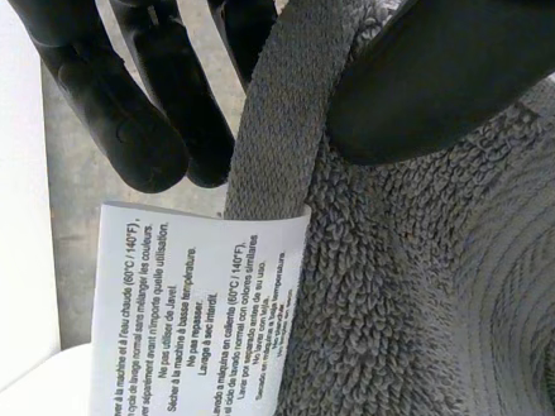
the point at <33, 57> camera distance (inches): 24.1
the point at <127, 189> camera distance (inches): 25.4
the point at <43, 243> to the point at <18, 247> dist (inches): 2.3
